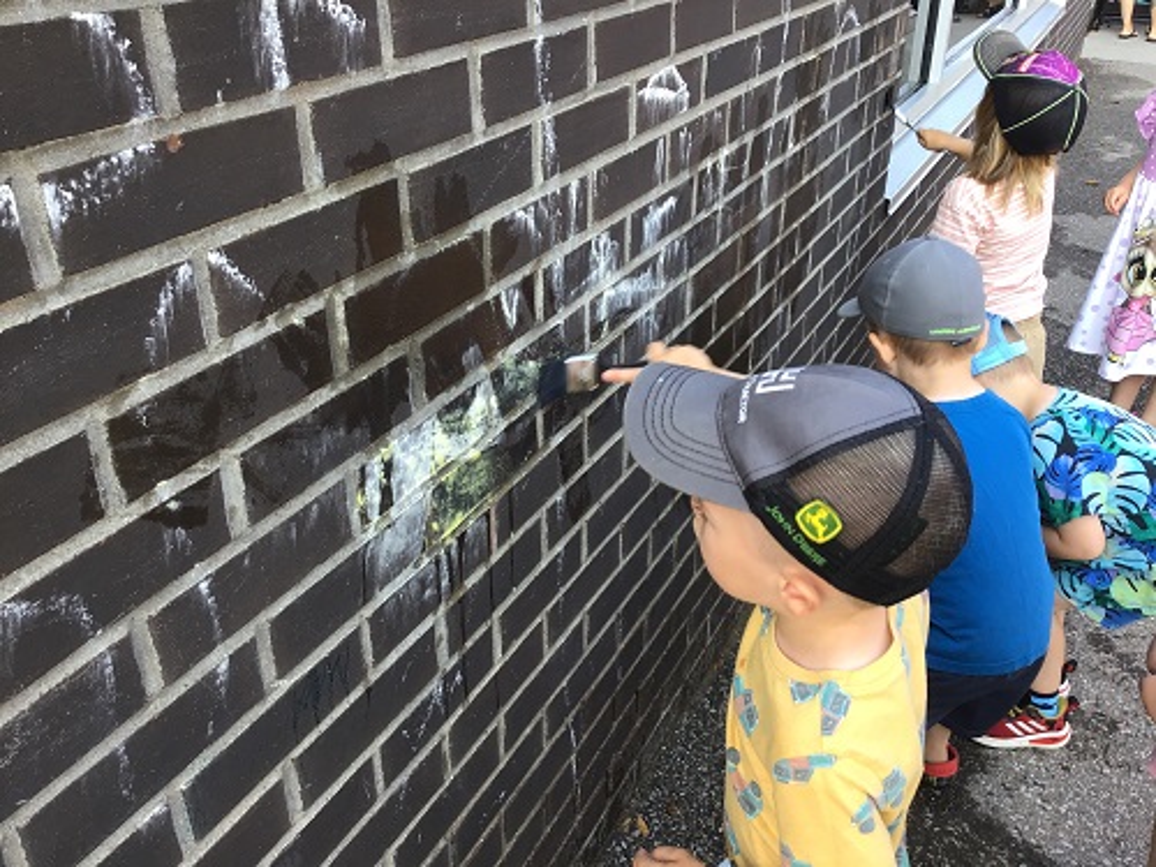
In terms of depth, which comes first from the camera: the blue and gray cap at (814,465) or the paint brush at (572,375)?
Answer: The blue and gray cap.
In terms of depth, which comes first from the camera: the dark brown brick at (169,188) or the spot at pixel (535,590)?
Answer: The dark brown brick at (169,188).
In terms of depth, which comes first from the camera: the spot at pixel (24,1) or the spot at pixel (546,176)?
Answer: The spot at pixel (24,1).
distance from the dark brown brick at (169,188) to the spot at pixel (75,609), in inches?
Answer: 10.5 inches.
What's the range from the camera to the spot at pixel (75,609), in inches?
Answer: 40.3 inches.
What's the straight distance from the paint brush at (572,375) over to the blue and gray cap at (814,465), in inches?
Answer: 12.4 inches.
